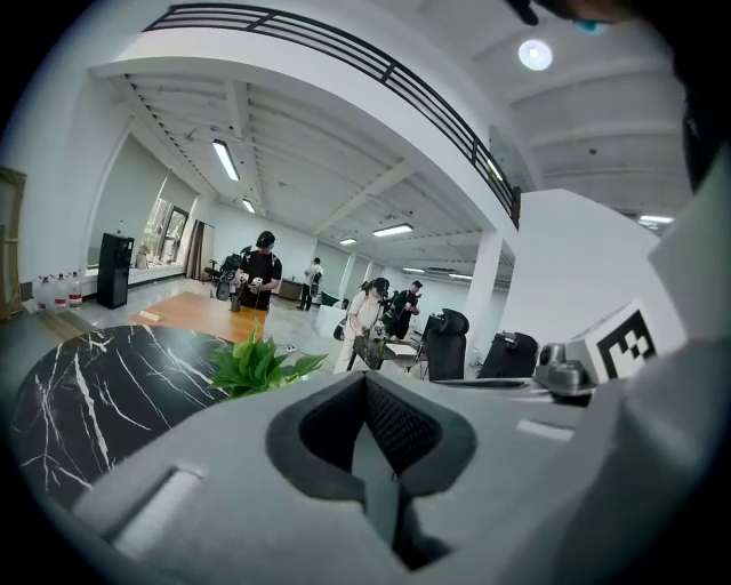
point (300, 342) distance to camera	3.231 m
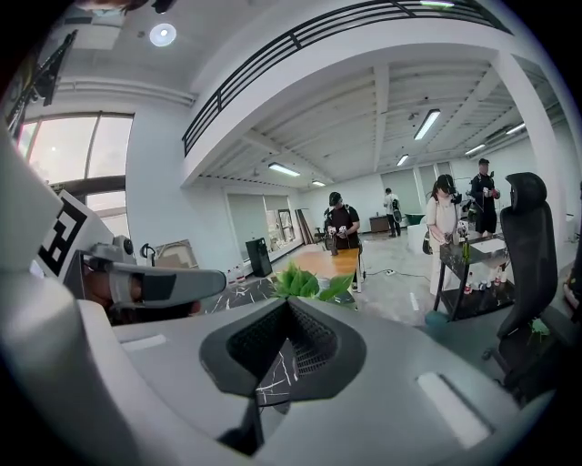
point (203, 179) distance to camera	2.974 m
